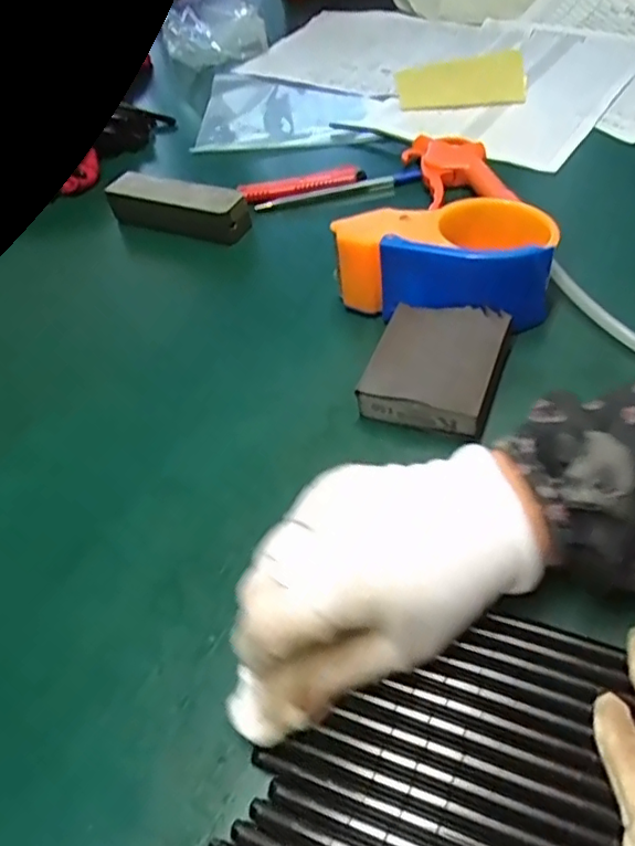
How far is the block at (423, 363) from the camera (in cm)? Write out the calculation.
Edges: (372, 353), (499, 379)
Physical size ≈ 7.6 cm
Size in pixels = √((499 - 372)² + (379 - 353)²) = 130 px
Focal length ≈ 650 px
Distance = focal length × physical size / size in pixels = 650 × 7.6 / 130 = 38.0 cm
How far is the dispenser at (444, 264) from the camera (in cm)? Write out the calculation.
Edges: (330, 225), (559, 242)
Physical size ≈ 14.9 cm
Size in pixels = √((559 - 330)² + (242 - 225)²) = 230 px
Distance = focal length × physical size / size in pixels = 650 × 14.9 / 230 = 42.1 cm
